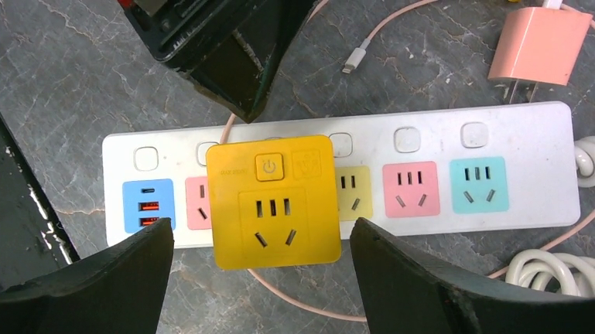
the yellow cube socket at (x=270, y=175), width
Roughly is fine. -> ~2 inches
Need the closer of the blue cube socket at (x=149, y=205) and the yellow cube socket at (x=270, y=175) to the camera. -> The yellow cube socket
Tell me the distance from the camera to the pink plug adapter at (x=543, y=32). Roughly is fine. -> ~8 inches
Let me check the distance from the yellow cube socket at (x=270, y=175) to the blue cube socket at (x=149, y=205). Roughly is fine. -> ~4 inches
